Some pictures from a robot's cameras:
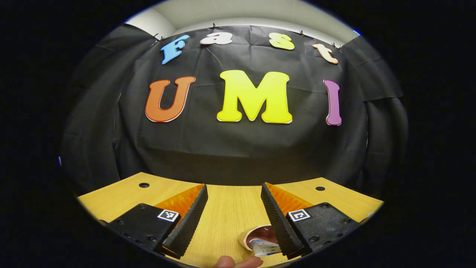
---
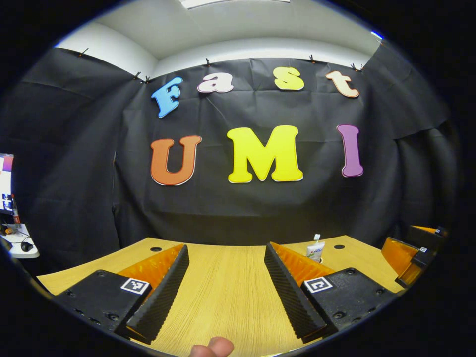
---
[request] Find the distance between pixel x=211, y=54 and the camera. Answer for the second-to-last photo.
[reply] 20.6 inches
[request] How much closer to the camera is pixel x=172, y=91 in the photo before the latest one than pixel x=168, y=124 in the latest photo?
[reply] 9.4 inches
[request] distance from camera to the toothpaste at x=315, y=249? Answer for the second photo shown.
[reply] 13.3 inches
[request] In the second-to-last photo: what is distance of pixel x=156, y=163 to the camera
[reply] 18.9 inches
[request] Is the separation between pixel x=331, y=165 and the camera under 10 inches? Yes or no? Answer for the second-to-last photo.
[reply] no
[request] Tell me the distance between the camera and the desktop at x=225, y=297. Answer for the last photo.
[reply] 11.5 inches
